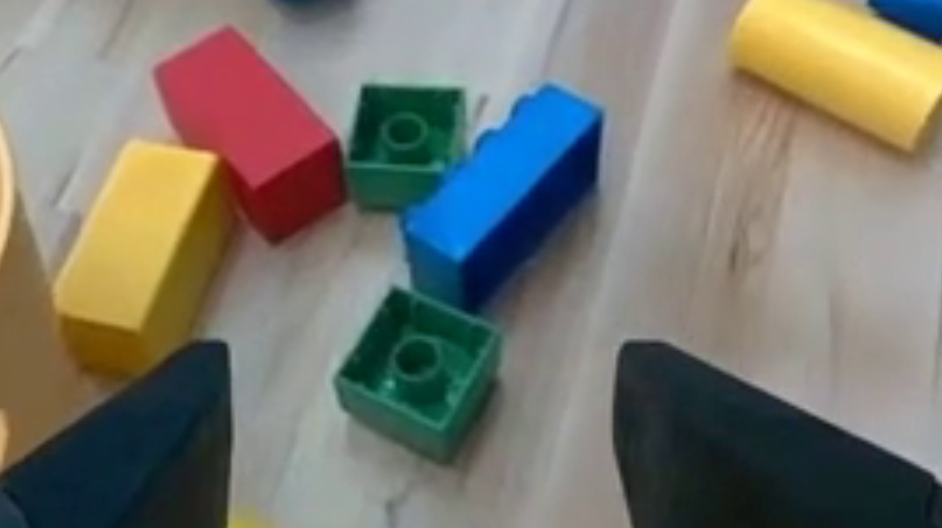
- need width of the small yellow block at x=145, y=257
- Around 3.9 centimeters, I'd say.
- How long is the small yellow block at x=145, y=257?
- Maybe 6.7 centimeters.
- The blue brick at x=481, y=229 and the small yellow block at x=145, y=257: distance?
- roughly 9.2 centimeters
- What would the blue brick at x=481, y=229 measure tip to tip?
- I'd put the blue brick at x=481, y=229 at 7.2 centimeters.
